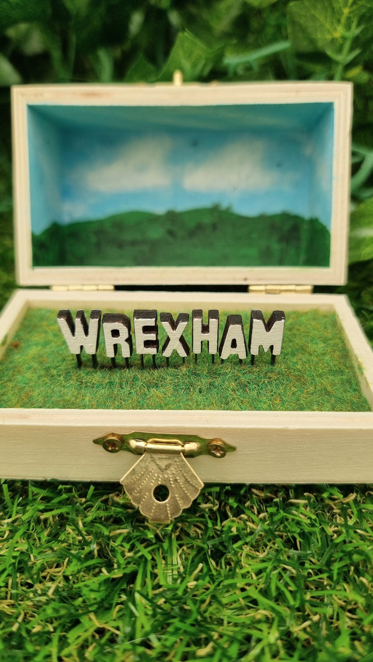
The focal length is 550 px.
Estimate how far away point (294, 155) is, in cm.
16.3
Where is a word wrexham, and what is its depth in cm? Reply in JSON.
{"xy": [174, 335], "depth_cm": 12.5}
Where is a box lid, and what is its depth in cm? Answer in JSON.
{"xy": [181, 182], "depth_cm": 16.6}
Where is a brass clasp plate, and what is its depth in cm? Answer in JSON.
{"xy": [162, 470], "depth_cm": 11.2}
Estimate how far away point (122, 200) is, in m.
0.167
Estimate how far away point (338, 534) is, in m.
0.115
